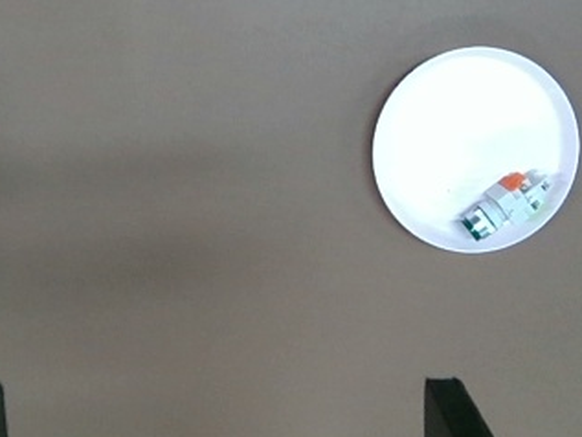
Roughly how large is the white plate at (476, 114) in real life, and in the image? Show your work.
Real size ≈ 18.6 cm
Edges: (402, 224), (550, 76)
Size in the image = √((550 − 402)² + (224 − 76)²) = 209 px
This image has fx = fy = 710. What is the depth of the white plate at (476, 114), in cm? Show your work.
Depth = focal length × real size / size in the image = 710 × 18.6 / 209 = 63.2 cm
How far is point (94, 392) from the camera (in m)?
0.669
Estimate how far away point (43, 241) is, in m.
0.651
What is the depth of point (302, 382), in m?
0.670
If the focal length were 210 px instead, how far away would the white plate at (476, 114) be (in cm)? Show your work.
Depth = focal length × real size / size in the image = 210 × 18.6 / 209 = 18.7 cm
